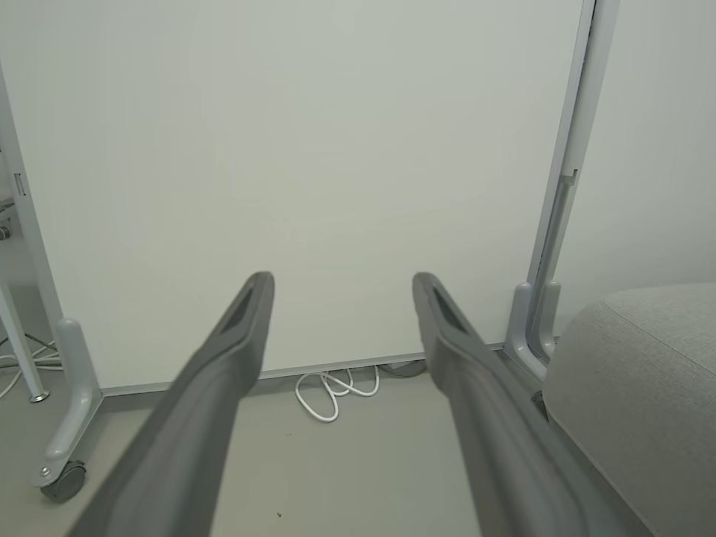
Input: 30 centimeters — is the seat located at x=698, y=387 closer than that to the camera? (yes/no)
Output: No.
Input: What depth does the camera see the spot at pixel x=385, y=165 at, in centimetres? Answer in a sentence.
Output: I'd say 67.6 centimeters.
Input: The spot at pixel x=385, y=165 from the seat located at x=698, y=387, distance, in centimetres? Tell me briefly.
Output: About 54.5 centimeters.
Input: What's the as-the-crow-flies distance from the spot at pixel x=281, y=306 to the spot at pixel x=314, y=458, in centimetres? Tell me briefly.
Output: Roughly 29.4 centimeters in a straight line.
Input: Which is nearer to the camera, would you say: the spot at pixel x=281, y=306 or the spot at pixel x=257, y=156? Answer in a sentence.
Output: The spot at pixel x=257, y=156 is closer.
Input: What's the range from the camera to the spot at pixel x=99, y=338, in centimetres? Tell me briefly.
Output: About 69.0 centimeters.
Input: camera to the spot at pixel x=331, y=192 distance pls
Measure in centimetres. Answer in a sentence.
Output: The camera is 67.4 centimeters from the spot at pixel x=331, y=192.
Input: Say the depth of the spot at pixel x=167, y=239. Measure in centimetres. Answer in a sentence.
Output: It's 64.5 centimeters away.
